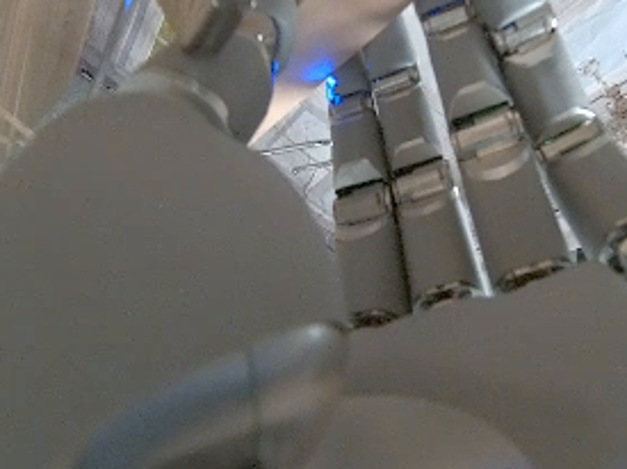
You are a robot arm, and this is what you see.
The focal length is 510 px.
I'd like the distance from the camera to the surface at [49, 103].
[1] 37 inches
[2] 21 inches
[1] 37 inches
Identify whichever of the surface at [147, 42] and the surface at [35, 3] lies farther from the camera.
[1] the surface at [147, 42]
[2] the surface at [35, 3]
[1] the surface at [147, 42]
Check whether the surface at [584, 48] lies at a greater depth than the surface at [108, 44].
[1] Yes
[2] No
[2] No
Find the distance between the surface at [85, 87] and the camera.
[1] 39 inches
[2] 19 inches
[1] 39 inches
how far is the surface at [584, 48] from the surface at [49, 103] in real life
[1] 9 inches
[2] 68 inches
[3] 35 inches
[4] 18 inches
[3] 35 inches
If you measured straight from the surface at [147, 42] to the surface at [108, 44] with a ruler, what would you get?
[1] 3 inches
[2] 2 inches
[1] 3 inches
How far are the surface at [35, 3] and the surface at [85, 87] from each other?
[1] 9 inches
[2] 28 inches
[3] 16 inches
[3] 16 inches
